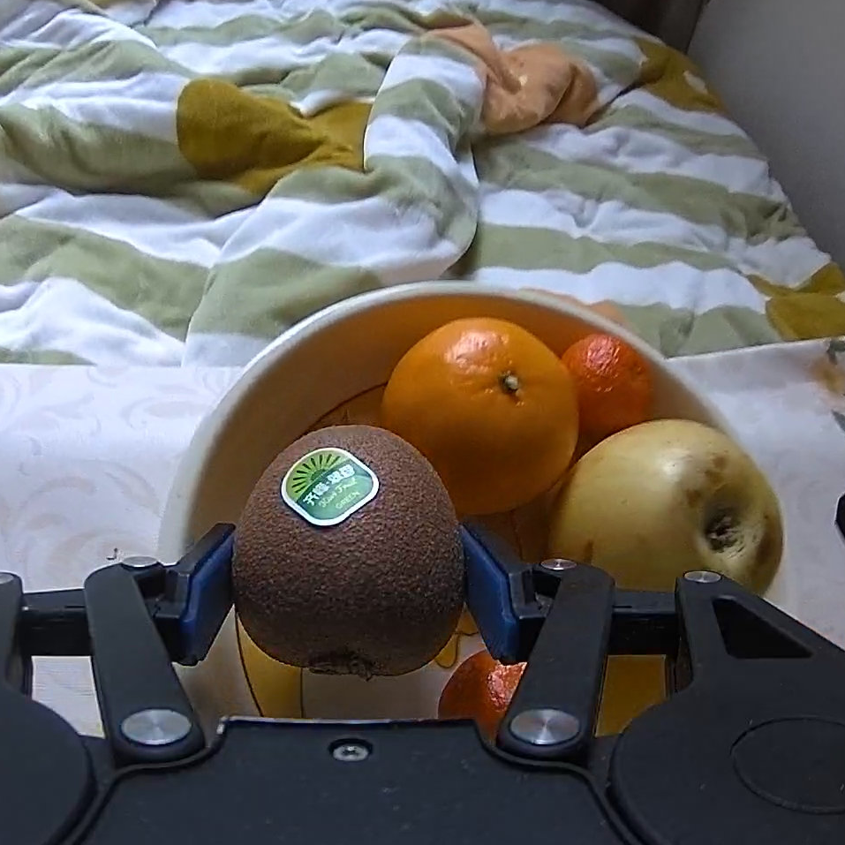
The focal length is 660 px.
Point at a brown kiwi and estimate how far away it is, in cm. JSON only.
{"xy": [350, 554], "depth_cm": 11.7}
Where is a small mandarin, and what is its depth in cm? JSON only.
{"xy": [608, 383], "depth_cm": 19.6}
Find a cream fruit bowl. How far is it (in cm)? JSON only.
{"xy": [209, 452], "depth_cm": 16.7}
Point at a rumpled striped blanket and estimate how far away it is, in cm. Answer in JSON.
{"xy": [86, 143], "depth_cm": 49.6}
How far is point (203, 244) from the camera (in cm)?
49.6
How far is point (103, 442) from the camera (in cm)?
19.9
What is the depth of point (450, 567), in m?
0.123
